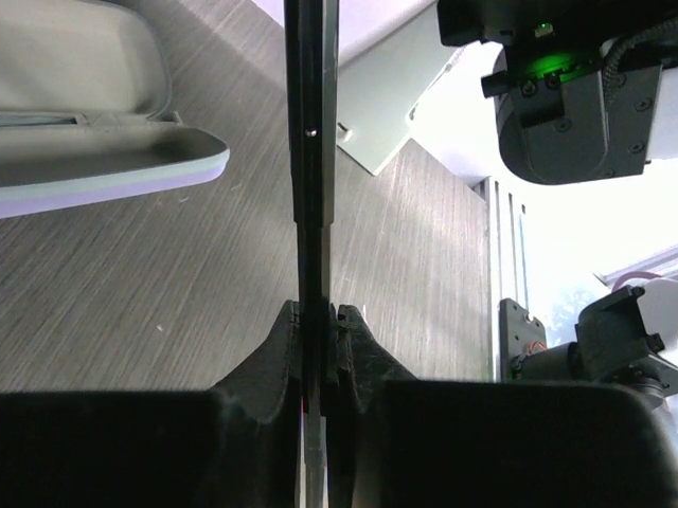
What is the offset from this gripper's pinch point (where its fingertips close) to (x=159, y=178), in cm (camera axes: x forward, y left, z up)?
(9.9, 9.3, 6.0)

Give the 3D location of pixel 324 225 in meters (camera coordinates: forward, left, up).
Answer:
(0.091, 0.003, 0.006)

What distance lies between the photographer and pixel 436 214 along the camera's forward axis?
518 mm

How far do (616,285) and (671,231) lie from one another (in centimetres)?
11.4

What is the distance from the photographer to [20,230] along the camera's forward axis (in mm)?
241

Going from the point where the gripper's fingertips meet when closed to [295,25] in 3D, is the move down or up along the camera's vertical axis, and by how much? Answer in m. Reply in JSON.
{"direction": "up", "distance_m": 0.055}

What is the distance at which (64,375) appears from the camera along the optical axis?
0.22m

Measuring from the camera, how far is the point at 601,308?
0.39m

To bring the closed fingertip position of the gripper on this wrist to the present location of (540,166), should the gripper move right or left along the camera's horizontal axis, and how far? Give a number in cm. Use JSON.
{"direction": "right", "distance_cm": 10.2}

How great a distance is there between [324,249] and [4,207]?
0.18 meters

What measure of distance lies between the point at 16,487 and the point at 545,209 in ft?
2.39

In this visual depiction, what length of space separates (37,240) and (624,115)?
29.8cm

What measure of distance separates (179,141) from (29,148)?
87 millimetres

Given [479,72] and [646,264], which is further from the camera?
[646,264]

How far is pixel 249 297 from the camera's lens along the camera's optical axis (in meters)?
0.31

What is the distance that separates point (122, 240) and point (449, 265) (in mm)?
326

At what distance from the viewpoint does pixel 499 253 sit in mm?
562

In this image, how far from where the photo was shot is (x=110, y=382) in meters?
0.23

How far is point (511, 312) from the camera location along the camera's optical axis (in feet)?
1.64

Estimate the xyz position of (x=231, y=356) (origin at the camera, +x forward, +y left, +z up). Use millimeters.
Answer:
(285, 67, -64)

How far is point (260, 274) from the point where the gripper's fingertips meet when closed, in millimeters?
184

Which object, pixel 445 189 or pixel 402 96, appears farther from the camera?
pixel 445 189

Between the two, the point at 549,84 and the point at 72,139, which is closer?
the point at 549,84

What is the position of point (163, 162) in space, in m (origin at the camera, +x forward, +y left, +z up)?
(0.280, 0.108, 0.057)

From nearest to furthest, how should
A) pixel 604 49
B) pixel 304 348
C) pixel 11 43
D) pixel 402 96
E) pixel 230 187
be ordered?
1. pixel 304 348
2. pixel 604 49
3. pixel 11 43
4. pixel 230 187
5. pixel 402 96

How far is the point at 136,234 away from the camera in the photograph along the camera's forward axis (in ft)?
0.92

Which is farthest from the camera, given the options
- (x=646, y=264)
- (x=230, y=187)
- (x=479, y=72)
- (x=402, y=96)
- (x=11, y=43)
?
(x=646, y=264)
